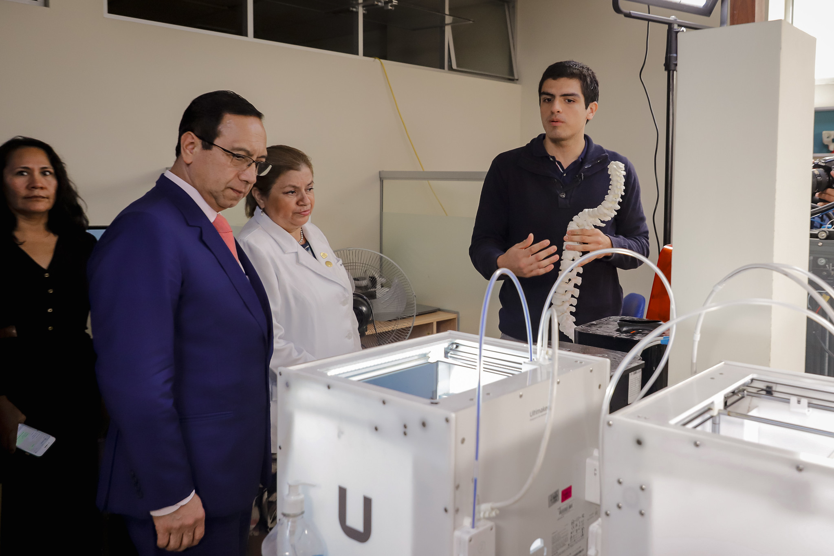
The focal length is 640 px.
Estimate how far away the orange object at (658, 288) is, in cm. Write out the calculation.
Opposite edges: (665, 245), (662, 321)
True size ≈ 19.9 cm
Size in pixels = √((665 − 662)² + (321 − 245)²) = 76 px
Depth = focal length × true size ÷ size in pixels = 640 × 19.9 ÷ 76 = 167.6 cm
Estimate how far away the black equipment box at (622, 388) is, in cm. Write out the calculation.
Opposite edges: (560, 341), (616, 410)
True size ≈ 17.2 cm
Size in pixels = √((616 − 560)² + (410 − 341)²) = 89 px
Depth = focal length × true size ÷ size in pixels = 640 × 17.2 ÷ 89 = 123.7 cm
